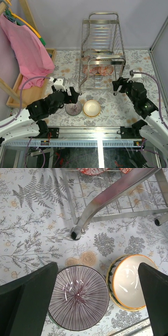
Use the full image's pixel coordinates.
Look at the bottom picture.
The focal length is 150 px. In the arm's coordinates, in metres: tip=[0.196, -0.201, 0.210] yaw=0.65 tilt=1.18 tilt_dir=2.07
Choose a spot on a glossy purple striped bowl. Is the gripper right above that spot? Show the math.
Glossy purple striped bowl: at (78, 297)
Going straight down, the gripper lands at: (71, 277)
Error right in the image ≈ 0.018 m
Error up in the image ≈ -0.040 m
Image right, in the arm's axes = (cos(yaw), sin(yaw)) = (cos(0.65), sin(0.65)) = (0.796, 0.605)
Image up, in the arm's axes = (-sin(yaw), cos(yaw)) = (-0.605, 0.796)
Move = error right · image right + error up · image up = 0.018 · (0.796, 0.605) + (-0.040) · (-0.605, 0.796) = (0.039, -0.021) m
Goal = tip + move = (0.196, -0.201) + (0.039, -0.021) = (0.235, -0.222) m
Length of the move = √(0.039² + (-0.021)²) = 0.044 m
Lined up (within 0.02 m)? 0.044 ≥ 0.02, so no
